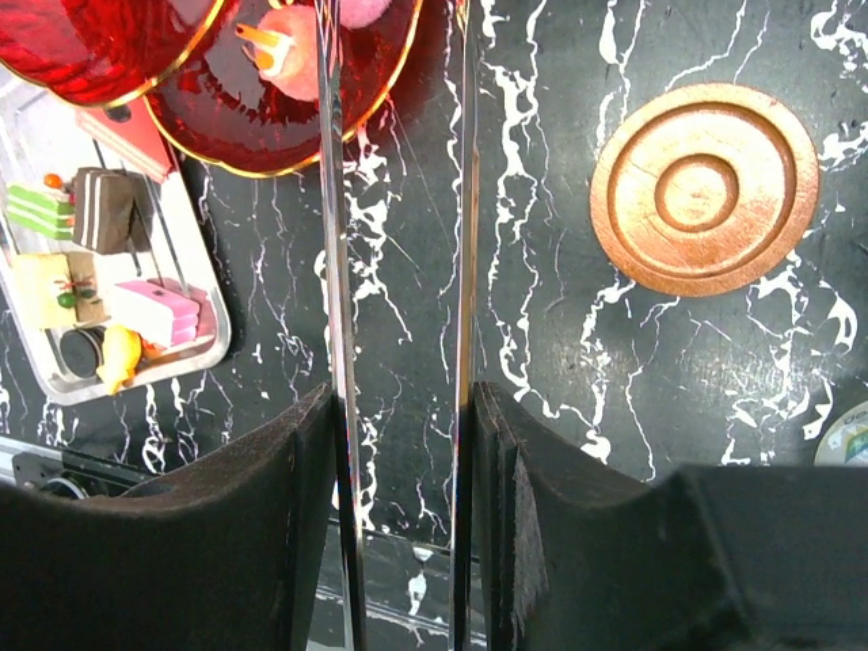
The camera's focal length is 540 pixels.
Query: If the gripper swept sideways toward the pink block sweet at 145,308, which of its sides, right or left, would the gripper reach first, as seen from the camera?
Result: right
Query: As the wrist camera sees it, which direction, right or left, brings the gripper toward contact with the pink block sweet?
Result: left
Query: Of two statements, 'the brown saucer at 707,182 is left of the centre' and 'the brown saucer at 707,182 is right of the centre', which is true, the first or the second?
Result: the second
